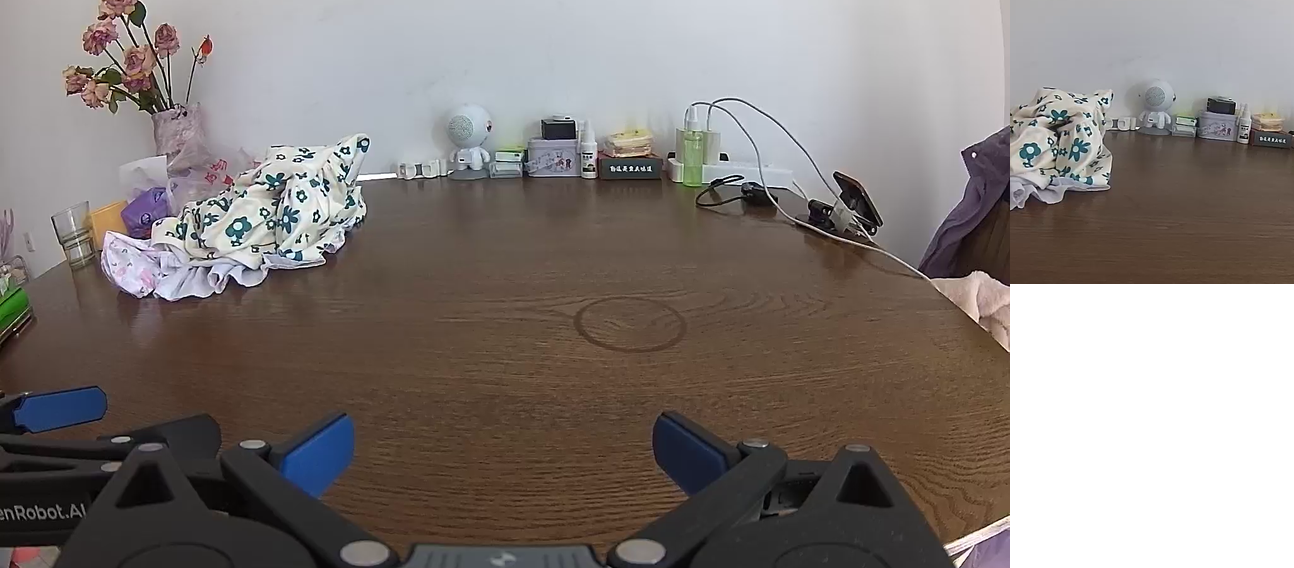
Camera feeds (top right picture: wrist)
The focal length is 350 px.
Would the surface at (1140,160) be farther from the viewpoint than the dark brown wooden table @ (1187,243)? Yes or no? yes
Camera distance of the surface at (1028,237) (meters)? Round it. That's 0.30 m.
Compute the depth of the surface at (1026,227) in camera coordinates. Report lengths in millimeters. I'd estimate 325 mm.
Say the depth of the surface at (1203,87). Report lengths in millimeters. That's 893 mm.
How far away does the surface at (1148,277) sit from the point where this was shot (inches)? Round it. I'd say 10 in.
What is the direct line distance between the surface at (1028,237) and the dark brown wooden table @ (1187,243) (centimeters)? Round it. It's about 15 cm.
